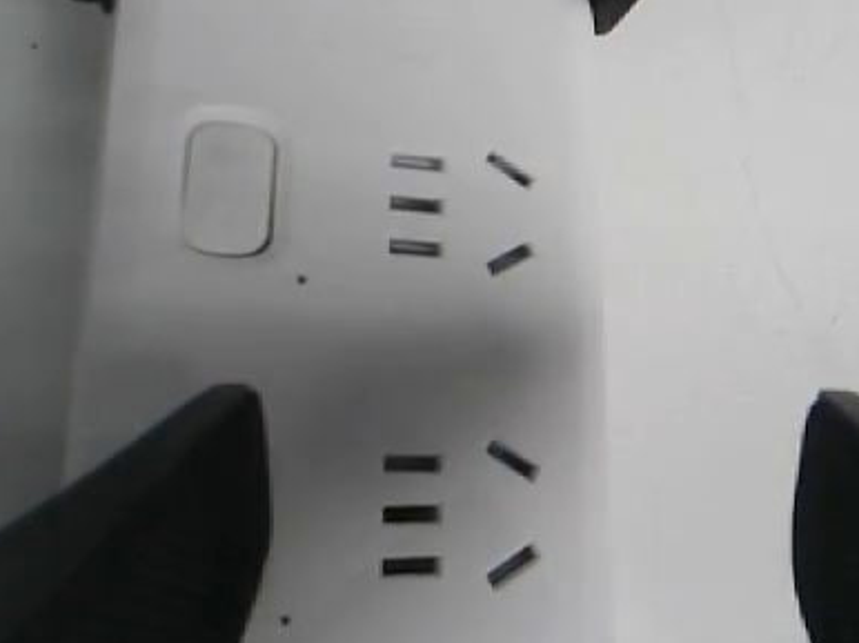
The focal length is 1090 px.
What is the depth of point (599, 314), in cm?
16.2
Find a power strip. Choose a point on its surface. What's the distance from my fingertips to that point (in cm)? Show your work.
Where the fingertips would meet: pixel (535, 523), depth ≈ 12.0 cm
Power strip: pixel (341, 205), depth ≈ 14.9 cm
Ahead = object depth − fingertip depth = 14.9 − 12.0 = 2.9 cm
Right of the fingertips ≈ -2.6 cm
Down from the fingertips ≈ -3.5 cm
Total distance = √(ahead² + right² + down²) = √(2.9² + (-2.6)² + (-3.5)²) = 5.2 cm
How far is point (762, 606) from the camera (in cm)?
19.5
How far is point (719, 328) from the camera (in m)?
0.20
